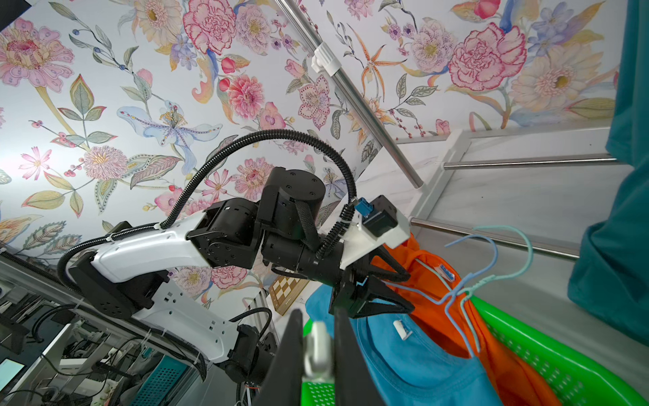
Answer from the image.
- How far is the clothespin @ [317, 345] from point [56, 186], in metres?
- roughly 0.887 m
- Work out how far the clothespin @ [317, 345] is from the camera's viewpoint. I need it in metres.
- roughly 0.077 m
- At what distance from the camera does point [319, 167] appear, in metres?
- roughly 0.898 m
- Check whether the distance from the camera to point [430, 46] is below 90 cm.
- yep
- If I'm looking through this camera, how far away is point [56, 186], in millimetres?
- roughly 611 mm
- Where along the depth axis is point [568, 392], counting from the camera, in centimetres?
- roughly 20.8 cm
